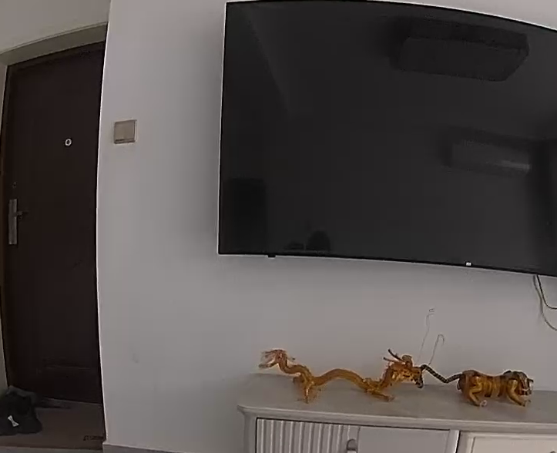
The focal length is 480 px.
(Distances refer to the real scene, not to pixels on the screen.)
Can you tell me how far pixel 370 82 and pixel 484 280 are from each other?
734 mm

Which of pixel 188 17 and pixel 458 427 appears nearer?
pixel 458 427

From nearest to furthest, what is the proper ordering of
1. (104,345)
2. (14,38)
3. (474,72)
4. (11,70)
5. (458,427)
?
(458,427) < (474,72) < (104,345) < (14,38) < (11,70)

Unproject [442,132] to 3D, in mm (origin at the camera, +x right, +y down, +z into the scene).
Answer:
(513, -324, 1440)

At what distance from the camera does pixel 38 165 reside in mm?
2403

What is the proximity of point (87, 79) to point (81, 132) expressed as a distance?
30.8 centimetres

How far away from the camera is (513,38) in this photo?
56.29 inches

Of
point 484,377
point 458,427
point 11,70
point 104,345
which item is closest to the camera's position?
point 458,427

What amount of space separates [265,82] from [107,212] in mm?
719

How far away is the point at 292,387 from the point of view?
1403mm

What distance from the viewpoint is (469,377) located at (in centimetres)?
133.4

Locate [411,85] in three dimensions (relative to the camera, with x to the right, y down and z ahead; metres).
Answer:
(0.419, -0.474, 1.457)

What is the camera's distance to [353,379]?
1.394m

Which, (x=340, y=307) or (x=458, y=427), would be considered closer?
(x=458, y=427)

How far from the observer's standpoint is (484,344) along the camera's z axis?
145.1cm

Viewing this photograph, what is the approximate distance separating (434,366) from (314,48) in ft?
3.640

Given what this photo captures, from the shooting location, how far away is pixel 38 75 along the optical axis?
2.431 meters

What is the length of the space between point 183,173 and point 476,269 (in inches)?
40.36

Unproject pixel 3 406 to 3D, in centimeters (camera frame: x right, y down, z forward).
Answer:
(-135.8, 80.3, 192.3)

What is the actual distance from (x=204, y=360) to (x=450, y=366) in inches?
32.87

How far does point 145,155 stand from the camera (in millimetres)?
1646

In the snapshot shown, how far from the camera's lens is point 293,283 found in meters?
1.515

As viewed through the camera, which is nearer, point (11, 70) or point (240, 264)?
point (240, 264)
